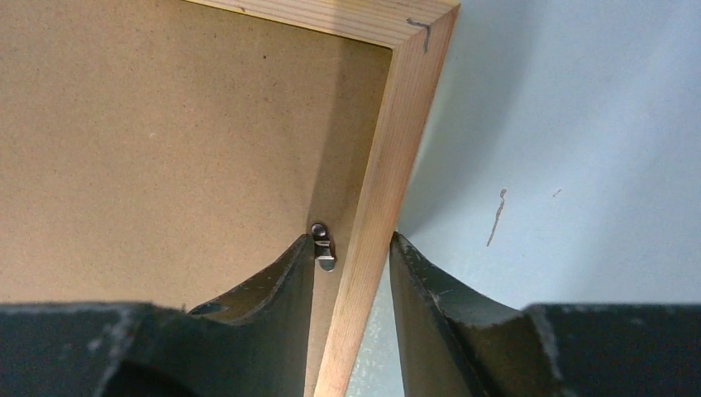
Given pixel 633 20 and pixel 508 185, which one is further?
pixel 508 185

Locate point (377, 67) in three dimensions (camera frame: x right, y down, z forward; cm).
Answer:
(0.8, -4.5, 12.0)

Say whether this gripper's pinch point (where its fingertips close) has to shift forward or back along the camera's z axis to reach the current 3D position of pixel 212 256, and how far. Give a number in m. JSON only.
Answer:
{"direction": "forward", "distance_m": 0.026}

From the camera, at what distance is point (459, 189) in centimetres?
13.7

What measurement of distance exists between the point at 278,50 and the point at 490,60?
0.072m

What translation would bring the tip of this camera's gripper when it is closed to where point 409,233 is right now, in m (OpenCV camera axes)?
(0.024, -0.003, 0.001)

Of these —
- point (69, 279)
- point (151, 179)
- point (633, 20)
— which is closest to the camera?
point (633, 20)

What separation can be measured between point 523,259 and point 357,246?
68 millimetres

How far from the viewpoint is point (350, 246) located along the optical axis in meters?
0.151

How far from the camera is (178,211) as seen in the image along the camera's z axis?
0.169m

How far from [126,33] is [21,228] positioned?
149 mm

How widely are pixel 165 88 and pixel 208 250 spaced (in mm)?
77

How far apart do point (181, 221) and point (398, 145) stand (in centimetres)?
11.3

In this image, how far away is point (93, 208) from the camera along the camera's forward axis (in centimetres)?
18.3

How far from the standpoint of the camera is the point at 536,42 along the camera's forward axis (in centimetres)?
11.0

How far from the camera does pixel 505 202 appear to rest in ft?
0.443

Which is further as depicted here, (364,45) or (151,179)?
(151,179)

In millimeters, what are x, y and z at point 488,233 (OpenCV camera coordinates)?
(54, 13, 142)

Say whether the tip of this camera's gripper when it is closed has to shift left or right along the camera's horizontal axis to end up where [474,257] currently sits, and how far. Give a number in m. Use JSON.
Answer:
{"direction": "right", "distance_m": 0.051}

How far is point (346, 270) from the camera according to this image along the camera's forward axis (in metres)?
0.156

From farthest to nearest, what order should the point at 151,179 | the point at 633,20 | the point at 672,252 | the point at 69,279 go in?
the point at 69,279, the point at 151,179, the point at 672,252, the point at 633,20

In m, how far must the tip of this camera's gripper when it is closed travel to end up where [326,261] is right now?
0.017

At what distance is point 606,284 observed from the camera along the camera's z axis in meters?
0.140

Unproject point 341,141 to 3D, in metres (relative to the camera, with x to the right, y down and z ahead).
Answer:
(-0.004, -0.022, 0.135)

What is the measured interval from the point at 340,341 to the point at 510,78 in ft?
0.456

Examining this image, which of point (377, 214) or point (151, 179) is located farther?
point (151, 179)

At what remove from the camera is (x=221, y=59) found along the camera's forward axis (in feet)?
0.432
